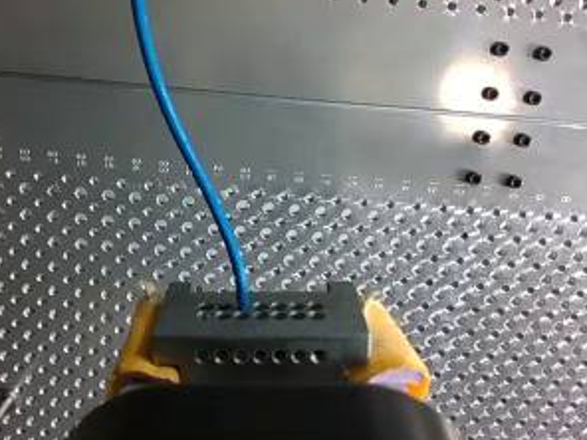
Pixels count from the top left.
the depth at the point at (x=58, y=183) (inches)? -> 17 inches
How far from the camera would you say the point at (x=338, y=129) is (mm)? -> 435 millimeters
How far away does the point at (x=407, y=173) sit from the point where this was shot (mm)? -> 448 millimeters
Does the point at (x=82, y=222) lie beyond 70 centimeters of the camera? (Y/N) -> N
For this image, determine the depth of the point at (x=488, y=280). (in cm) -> 48 centimeters
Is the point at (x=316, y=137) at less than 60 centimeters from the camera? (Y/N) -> Y
